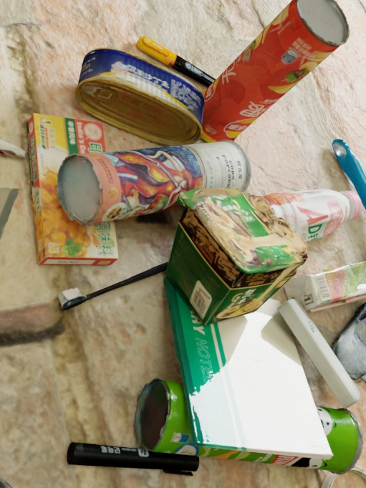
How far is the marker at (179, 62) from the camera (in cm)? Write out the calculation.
Edge pixels: (138, 39), (211, 84)
True size across the line of sight ≈ 10.7 cm
Apparent size = √((211 - 138)² + (84 - 39)²) = 86 px
Focal length ≈ 660 px
Depth = focal length × true size / apparent size = 660 × 10.7 / 86 = 82.1 cm
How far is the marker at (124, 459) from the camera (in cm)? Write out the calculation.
Edge pixels: (67, 453), (198, 465)
True size across the line of sight ≈ 12.6 cm
Apparent size = √((198 - 67)² + (465 - 453)²) = 132 px
Depth = focal length × true size / apparent size = 660 × 12.6 / 132 = 63.0 cm
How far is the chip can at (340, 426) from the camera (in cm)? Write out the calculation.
Edge pixels: (135, 412), (362, 444)
True size across the line of sight ≈ 23.5 cm
Apparent size = √((362 - 135)² + (444 - 412)²) = 229 px
Depth = focal length × true size / apparent size = 660 × 23.5 / 229 = 67.7 cm
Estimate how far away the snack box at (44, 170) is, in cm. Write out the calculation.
Edge pixels: (64, 117), (78, 264)
True size across the line of sight ≈ 15.2 cm
Apparent size = √((78 - 64)² + (264 - 117)²) = 148 px
Depth = focal length × true size / apparent size = 660 × 15.2 / 148 = 67.8 cm
